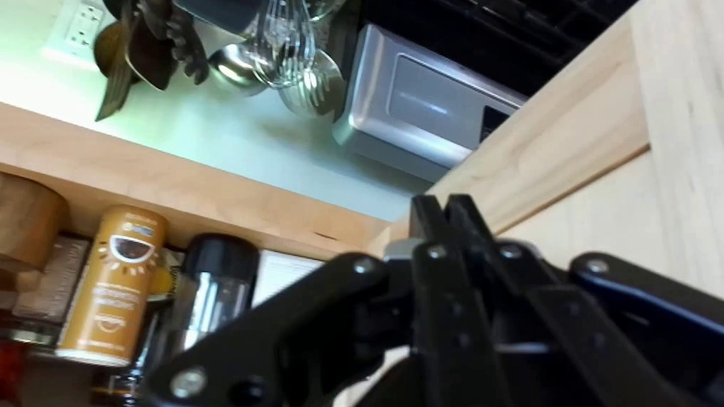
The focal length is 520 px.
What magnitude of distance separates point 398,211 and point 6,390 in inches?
22.76

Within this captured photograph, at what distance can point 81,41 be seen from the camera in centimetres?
70.0

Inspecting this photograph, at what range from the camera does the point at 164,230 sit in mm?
418

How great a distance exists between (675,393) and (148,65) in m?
0.635

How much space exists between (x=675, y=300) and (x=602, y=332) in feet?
0.092

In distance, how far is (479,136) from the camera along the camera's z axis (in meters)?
0.805

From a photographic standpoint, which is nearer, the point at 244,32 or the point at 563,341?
the point at 563,341

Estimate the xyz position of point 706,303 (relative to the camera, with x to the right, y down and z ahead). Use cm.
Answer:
(7.1, 2.1, 11.0)

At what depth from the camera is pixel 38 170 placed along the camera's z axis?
0.343m

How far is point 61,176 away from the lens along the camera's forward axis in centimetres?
34.9

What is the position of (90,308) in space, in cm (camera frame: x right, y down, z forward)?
(-19.0, 7.4, 36.5)

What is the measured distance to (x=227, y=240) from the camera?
1.419 feet

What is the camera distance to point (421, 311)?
0.098 m

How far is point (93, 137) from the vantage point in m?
0.366

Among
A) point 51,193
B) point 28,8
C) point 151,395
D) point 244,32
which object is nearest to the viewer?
point 151,395

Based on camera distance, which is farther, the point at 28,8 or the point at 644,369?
the point at 28,8

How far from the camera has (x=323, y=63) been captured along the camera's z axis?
2.171 ft

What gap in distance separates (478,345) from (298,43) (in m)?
0.629

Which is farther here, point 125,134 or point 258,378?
point 125,134

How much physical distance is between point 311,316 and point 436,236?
5.0 centimetres

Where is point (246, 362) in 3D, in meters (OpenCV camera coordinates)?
(-0.020, 0.027, 0.090)

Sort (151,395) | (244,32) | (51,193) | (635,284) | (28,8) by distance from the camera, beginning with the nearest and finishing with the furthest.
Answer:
1. (151,395)
2. (635,284)
3. (51,193)
4. (244,32)
5. (28,8)

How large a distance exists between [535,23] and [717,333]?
862mm
